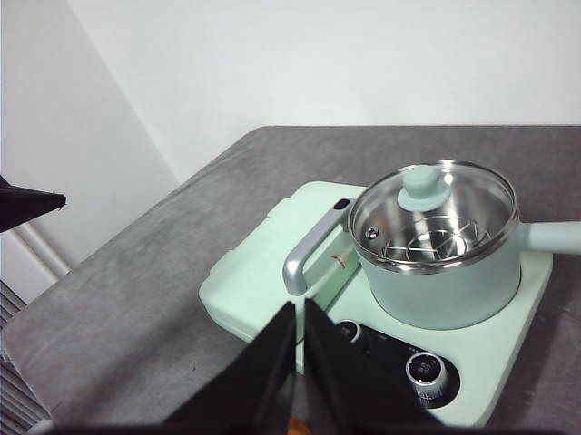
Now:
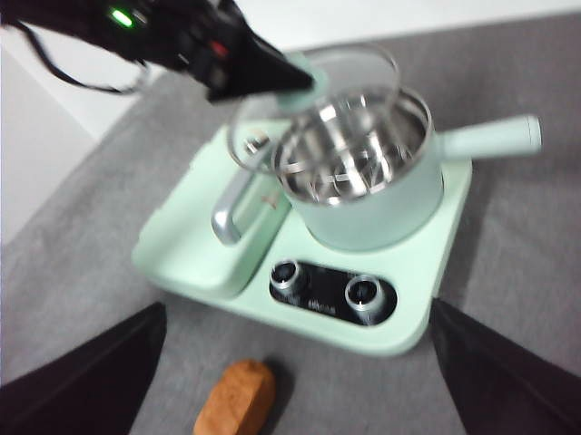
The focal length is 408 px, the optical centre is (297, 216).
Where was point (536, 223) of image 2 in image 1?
out of view
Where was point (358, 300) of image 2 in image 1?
[418, 377]
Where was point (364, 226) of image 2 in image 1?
[433, 301]
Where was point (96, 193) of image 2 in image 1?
[174, 227]
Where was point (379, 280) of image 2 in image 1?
[443, 360]
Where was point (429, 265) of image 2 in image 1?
[498, 355]
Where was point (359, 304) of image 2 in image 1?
[420, 381]
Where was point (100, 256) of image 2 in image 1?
[166, 286]
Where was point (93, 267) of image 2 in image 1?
[157, 295]
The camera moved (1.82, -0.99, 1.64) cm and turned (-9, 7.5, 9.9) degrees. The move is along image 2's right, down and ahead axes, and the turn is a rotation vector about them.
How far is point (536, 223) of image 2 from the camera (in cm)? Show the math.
Match in image 1: out of view, so can't triangulate
Depth by eye ≈ 41.4 cm
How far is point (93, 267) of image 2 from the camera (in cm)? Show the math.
Match in image 1: (157, 295)
Lens distortion: small
Without the rotation = (157, 295) rotated by (9, -7.5, -9.9) degrees = (109, 261)
Parallax in x = 109 - 93 = 16 px
Pixels from centre = 109 - 297 = -188 px
Depth = (focal length * move right - pixels from centre * move ahead) / parallax = (408 * 1.82 - (-188) * 1.64) / 16 = (742.56 - (-308.32)) / 16 = 1050.88 / 16 = 65.7 cm
